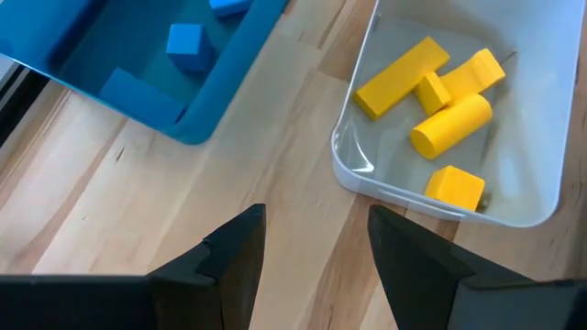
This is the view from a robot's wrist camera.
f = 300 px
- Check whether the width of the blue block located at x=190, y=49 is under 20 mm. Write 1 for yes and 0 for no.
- 0
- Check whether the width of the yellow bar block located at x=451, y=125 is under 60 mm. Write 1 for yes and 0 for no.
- 1
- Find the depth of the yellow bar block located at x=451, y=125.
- 237 mm
